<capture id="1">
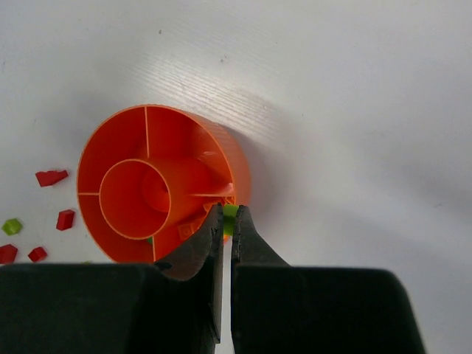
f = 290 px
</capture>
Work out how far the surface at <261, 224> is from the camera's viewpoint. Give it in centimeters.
32.3 centimeters.
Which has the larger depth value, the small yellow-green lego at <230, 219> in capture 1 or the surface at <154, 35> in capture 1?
The surface at <154, 35> in capture 1.
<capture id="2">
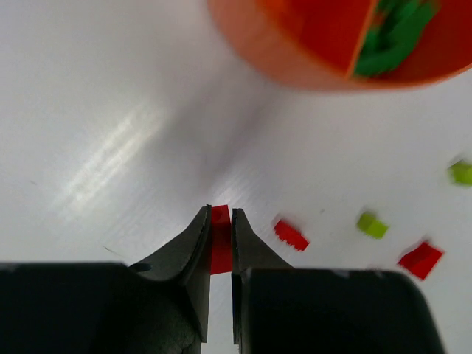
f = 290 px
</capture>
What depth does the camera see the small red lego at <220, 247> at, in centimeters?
13.8 centimeters.
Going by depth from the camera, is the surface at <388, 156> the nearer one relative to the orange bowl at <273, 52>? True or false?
False.
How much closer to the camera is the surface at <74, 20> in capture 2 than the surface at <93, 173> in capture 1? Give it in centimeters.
10.4 centimeters.
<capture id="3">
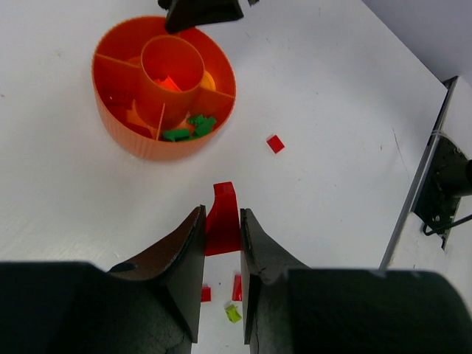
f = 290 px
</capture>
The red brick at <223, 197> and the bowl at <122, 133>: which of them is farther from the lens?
The bowl.
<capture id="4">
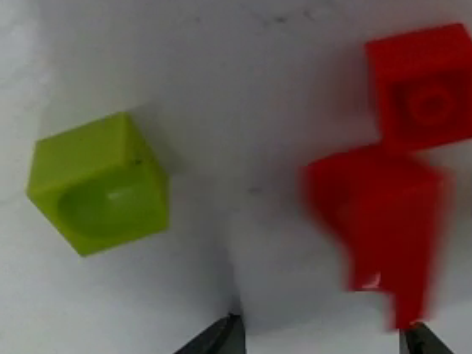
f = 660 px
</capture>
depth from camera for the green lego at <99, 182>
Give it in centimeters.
11.0 centimeters.
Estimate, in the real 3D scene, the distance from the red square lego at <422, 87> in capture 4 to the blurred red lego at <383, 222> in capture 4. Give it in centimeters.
2.4 centimeters.
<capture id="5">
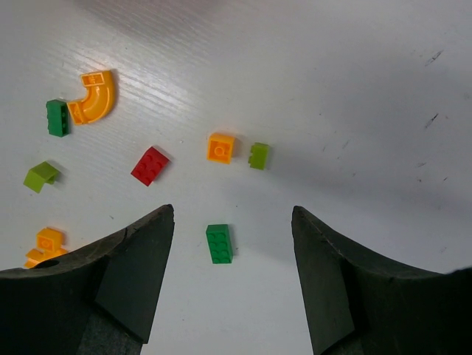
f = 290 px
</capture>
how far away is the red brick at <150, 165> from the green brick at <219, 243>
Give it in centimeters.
7.9 centimeters.
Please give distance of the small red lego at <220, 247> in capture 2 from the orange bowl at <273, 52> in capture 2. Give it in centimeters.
9.4 centimeters.
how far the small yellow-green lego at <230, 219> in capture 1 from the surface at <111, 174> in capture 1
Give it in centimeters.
14.6 centimeters.
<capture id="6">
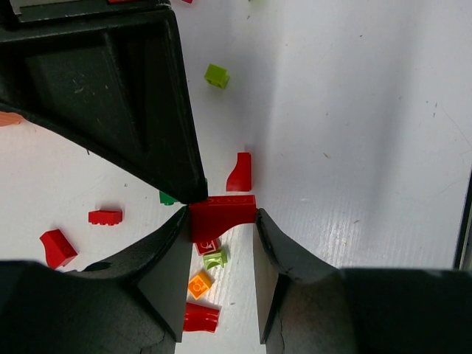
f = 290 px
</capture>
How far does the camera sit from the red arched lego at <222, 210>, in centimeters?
13.6 centimeters.
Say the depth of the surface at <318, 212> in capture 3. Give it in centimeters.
44.5 centimeters.
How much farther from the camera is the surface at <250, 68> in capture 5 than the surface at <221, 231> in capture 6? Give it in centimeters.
3.3 centimeters.
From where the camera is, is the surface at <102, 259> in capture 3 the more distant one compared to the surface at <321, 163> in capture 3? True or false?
False.
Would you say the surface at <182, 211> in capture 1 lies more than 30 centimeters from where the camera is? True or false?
False.
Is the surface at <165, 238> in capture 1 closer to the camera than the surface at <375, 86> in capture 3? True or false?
True.
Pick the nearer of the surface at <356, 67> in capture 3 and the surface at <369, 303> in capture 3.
The surface at <369, 303> in capture 3.
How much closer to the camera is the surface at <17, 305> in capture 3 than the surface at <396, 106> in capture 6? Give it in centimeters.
19.9 centimeters.
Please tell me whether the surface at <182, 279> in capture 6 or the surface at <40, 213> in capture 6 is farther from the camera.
The surface at <40, 213> in capture 6.
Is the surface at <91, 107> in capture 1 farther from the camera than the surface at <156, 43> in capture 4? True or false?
True.
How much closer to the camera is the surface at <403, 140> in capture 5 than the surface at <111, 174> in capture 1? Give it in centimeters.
4.5 centimeters.
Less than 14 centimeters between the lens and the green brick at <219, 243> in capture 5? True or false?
False.
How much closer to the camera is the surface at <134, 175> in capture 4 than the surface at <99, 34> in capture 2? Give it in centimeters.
5.9 centimeters.
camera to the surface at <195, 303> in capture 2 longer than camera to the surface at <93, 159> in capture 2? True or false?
False.
